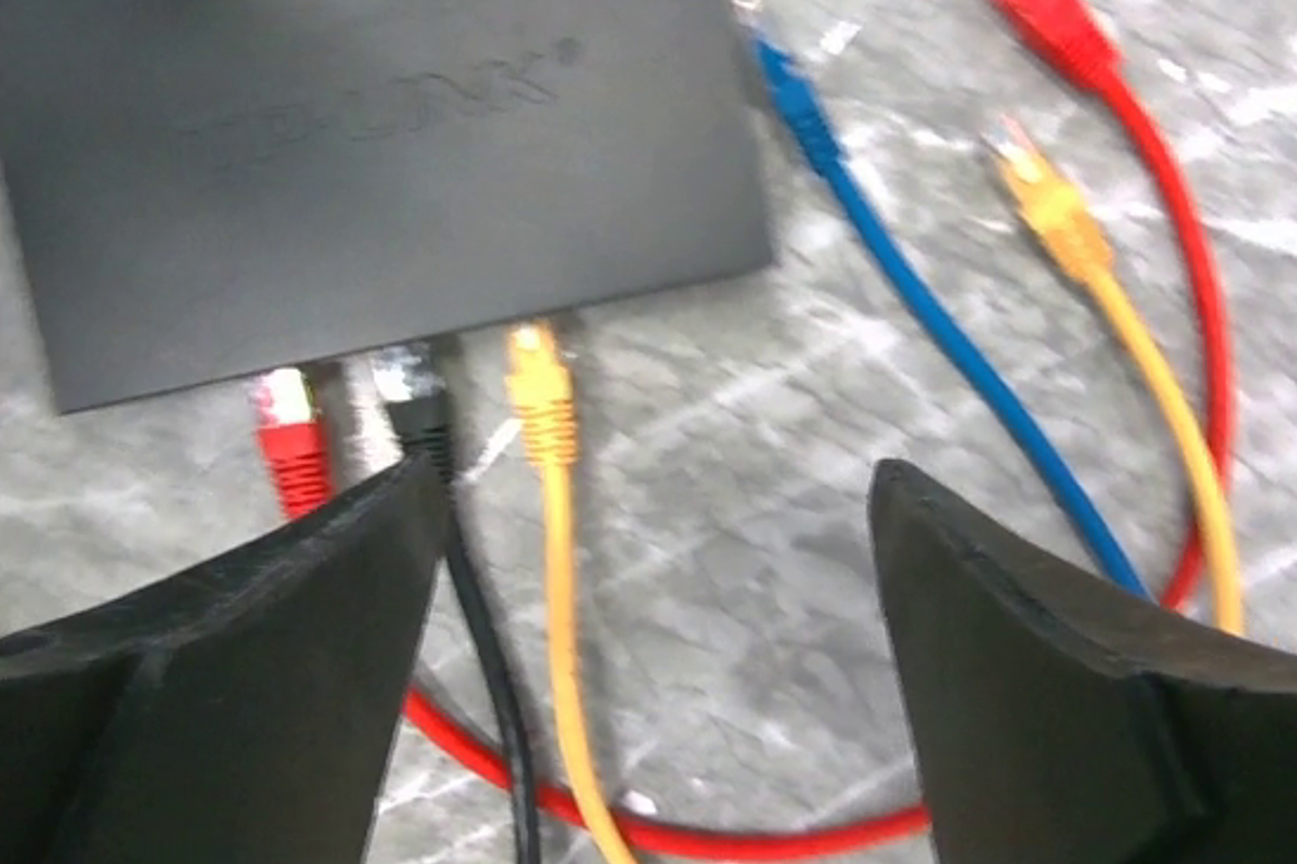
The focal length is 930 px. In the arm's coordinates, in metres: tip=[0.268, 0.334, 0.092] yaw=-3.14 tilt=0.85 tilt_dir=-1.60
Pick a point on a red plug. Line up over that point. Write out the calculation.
Red plug: pixel (292, 436)
Spot straight below the gripper: (656, 435)
Gap right in the image ≈ -0.081 m
Gap up in the image ≈ 0.001 m
Image right, in the arm's axes = (cos(yaw), sin(yaw)) = (cos(-3.14), sin(-3.14)) = (-1.000, -0.002)
Image up, in the arm's axes = (-sin(yaw), cos(yaw)) = (0.002, -1.000)
Move = gap right × image right + gap up × image up = -0.081 × (-1.000, -0.002) + 0.001 × (0.002, -1.000) = (0.081, -0.001) m
Target = tip + move = (0.268, 0.334) + (0.081, -0.001) = (0.349, 0.333) m
Distance to move = √(0.081² + (-0.001)²) = 0.081 m
Lined up before moving (within 0.02 m)? 0.081 ≥ 0.02, so no
